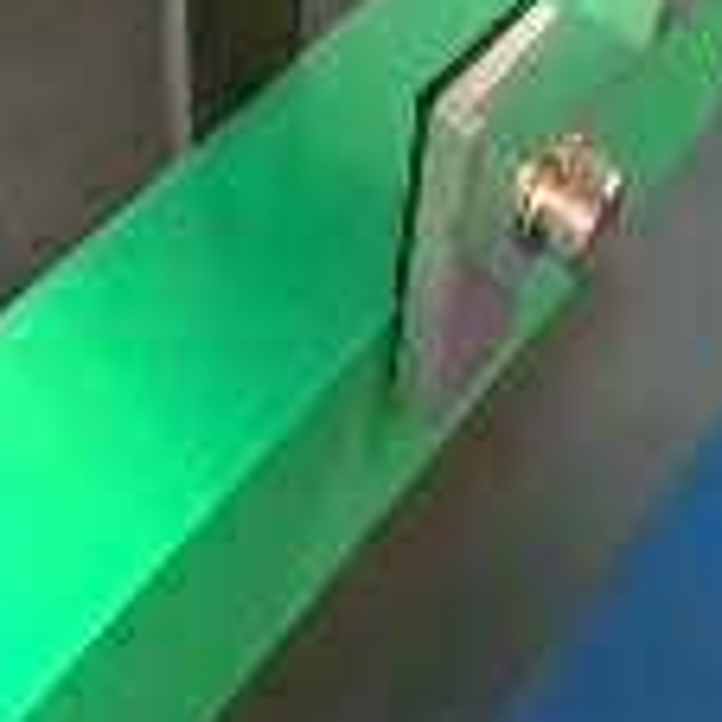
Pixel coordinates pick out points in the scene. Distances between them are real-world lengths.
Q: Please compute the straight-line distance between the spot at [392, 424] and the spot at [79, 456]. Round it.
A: Between the spot at [392, 424] and the spot at [79, 456], the distance is 5 centimetres.
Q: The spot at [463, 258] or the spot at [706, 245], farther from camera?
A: Between the spot at [463, 258] and the spot at [706, 245], the more distant from the lens is the spot at [706, 245].
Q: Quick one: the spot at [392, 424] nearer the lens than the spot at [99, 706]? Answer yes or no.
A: no
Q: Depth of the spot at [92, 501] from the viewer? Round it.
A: The distance from the camera to the spot at [92, 501] is 11 centimetres.
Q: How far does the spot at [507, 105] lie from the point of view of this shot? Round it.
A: From the look of it, the spot at [507, 105] is 11 centimetres from the camera.
